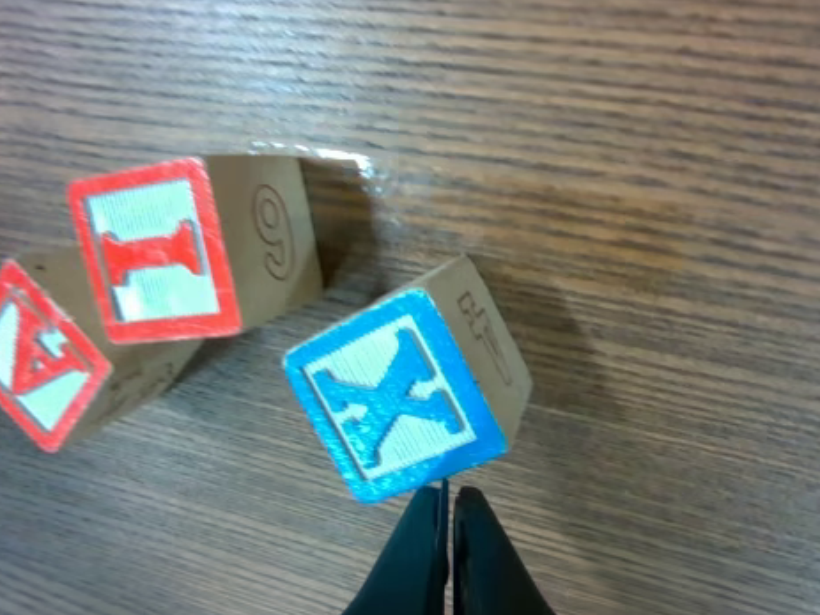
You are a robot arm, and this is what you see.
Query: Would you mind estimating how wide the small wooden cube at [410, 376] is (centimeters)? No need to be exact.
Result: Somewhere near 4 cm.
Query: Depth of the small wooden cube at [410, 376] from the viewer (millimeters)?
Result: Maybe 89 mm.
